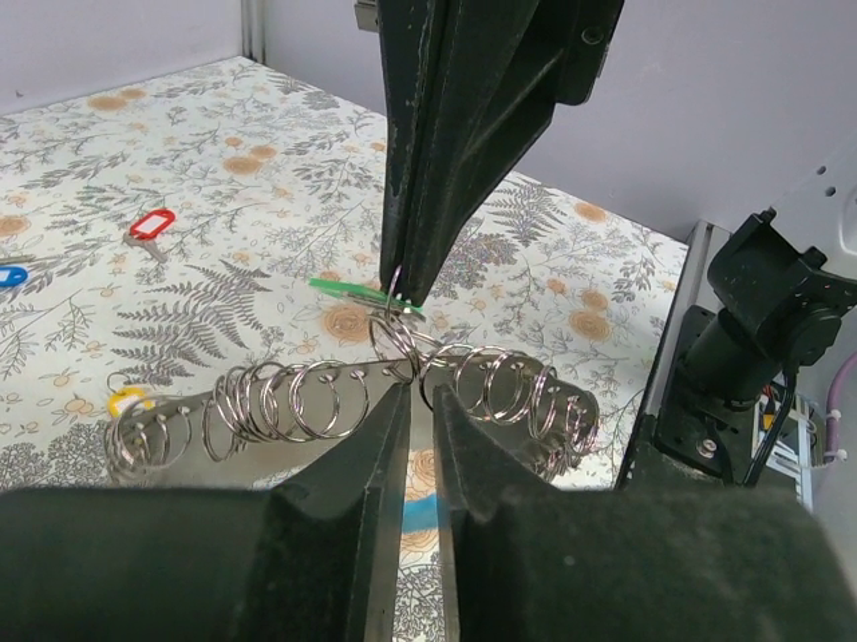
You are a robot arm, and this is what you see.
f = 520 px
**Question:** Which is safer from a crop that removes the bottom part of the photo, the blue strip or the red tag near (156, 221)?
**Answer:** the red tag

**Question:** In standard image coordinates, where y grows downward, which of the silver key near (150, 246) or the blue strip has the smaller y value?
**Answer:** the silver key

**Question:** Suppose the red tag near (156, 221) and the blue strip were aligned directly in front of the lens, one behind the other. Which would be hidden, the blue strip or the red tag near (156, 221)?
**Answer:** the red tag

**Question:** Which of the red tag near (156, 221) or the blue strip could the wrist camera touch with a shorter straight move?
**Answer:** the blue strip

**Question:** Which direction, left or right as seen in the image, should the blue strip be nudged to get it closer to the red tag near (156, 221)?
**Answer:** left

**Question:** Suppose someone exchanges the positions of the blue strip and the red tag near (156, 221); where would the red tag near (156, 221) sit relative to the blue strip in the photo, left or right?
**Answer:** right

